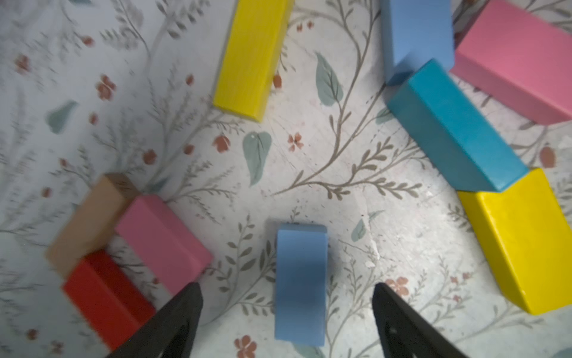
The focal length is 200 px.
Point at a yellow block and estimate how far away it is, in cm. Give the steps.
Pixel: (261, 16)
Endpoints: (226, 47), (277, 61)
Size in pixels = √((277 − 226)² + (61 − 47)²) = 53 px
Real size ≈ 3.1 cm
Distance from the camera = focal length × real size / size in pixels = 200 × 3.1 / 53 = 11.7 cm
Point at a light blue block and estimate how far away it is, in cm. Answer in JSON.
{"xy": [418, 40], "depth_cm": 10.3}
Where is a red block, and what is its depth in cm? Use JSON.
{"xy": [100, 290], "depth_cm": 13.6}
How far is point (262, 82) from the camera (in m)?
0.116
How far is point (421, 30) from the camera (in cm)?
10.2
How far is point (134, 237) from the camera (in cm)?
13.1
